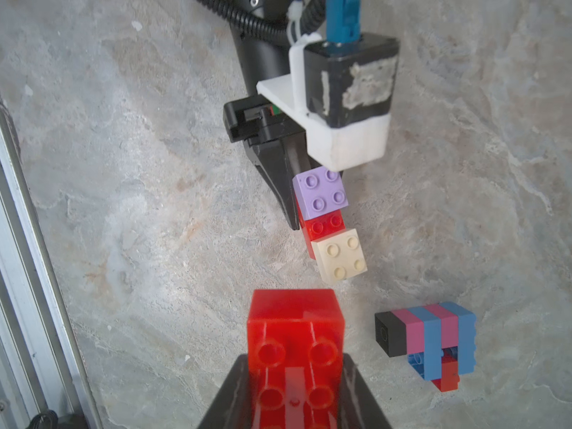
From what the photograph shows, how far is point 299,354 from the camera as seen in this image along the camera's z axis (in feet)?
0.24

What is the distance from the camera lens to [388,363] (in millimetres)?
276

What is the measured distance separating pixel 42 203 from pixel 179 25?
8.00 inches

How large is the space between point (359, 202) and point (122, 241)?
9.72 inches

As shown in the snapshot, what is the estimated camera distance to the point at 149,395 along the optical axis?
253 mm

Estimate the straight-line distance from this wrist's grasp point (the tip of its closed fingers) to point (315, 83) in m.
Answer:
0.11

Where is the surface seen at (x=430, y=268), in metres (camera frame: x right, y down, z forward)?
(0.168, 0.059, 0.274)

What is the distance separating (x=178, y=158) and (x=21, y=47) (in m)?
0.16

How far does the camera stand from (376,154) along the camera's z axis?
0.379ft

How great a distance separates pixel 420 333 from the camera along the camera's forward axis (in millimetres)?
243

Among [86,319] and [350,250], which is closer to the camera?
[350,250]

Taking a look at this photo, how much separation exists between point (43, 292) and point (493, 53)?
52.3 cm

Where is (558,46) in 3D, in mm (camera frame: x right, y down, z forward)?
(308, -176, 276)

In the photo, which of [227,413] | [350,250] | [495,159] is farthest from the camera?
[495,159]

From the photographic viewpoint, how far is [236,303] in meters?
0.26

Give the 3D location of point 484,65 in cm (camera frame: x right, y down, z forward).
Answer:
(22.0, -15.2, 26.9)

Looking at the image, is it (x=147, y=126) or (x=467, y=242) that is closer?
(x=147, y=126)

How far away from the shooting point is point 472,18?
0.27 meters

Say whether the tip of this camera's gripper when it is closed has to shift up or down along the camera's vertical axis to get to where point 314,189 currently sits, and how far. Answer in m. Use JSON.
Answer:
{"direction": "up", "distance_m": 0.071}

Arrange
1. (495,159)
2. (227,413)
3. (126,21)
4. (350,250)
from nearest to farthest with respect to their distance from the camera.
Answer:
(227,413), (350,250), (126,21), (495,159)

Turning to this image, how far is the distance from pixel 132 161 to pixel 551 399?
57.4cm

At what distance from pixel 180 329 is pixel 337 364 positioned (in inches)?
9.15

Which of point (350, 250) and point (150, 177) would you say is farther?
point (150, 177)

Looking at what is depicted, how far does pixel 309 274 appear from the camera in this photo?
0.859ft

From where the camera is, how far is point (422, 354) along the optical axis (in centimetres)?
24.7

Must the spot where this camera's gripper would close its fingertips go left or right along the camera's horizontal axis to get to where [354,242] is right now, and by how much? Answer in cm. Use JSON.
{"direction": "right", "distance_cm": 4.6}

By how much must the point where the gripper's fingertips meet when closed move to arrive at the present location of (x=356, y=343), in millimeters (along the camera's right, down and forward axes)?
(79, 84, 178)
